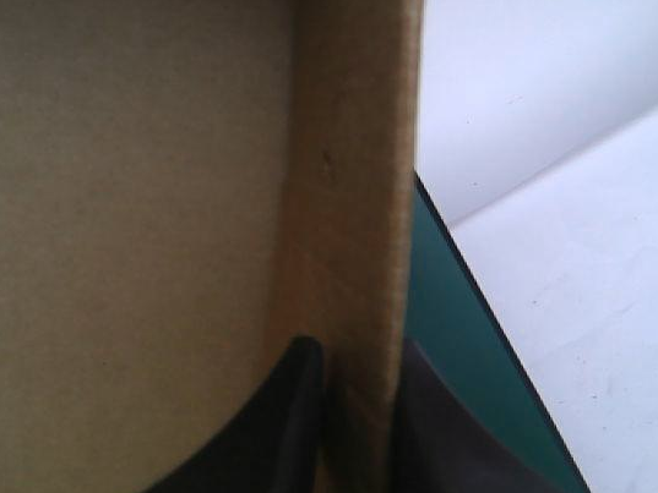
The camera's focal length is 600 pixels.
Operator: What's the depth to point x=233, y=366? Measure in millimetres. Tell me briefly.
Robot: 203 mm, roughly.
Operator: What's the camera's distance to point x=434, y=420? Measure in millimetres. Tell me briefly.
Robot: Point x=434, y=420 sits about 88 mm away.
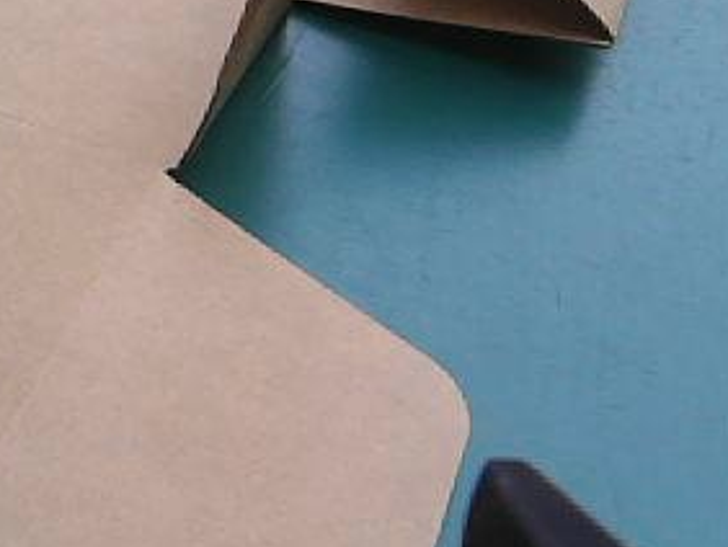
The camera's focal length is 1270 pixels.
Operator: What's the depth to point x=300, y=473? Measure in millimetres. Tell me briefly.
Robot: 306 mm, roughly.
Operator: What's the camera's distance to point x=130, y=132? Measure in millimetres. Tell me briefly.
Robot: Point x=130, y=132 sits about 368 mm away.
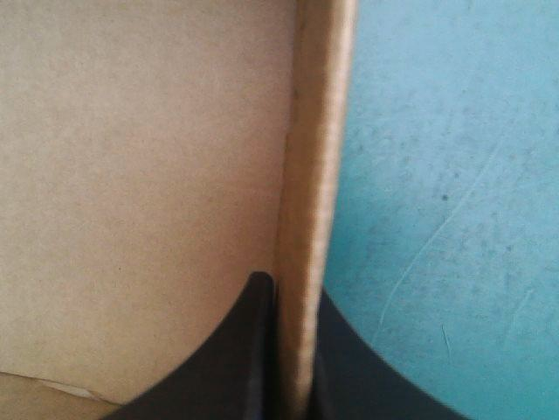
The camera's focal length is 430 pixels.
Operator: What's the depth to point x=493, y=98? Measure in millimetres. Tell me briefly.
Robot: 150 mm, roughly.
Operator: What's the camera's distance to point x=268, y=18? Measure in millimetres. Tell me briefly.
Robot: Point x=268, y=18 sits about 147 mm away.
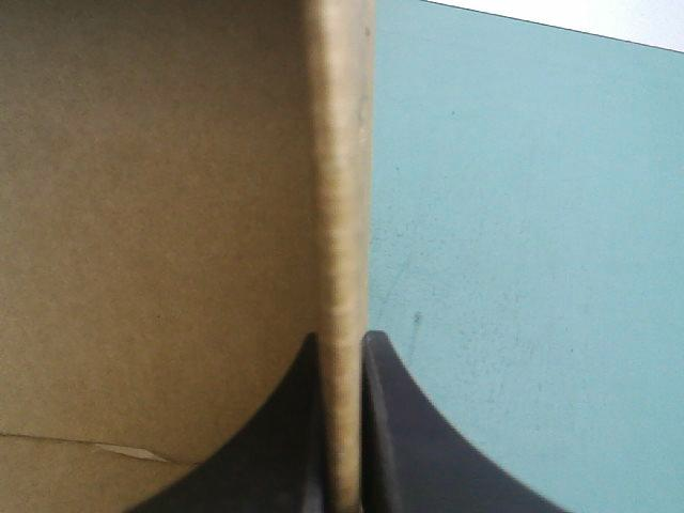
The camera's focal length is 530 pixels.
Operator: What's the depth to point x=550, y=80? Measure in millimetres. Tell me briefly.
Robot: 556 mm, roughly.
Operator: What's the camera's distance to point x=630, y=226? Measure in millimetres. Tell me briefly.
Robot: Point x=630, y=226 sits about 501 mm away.
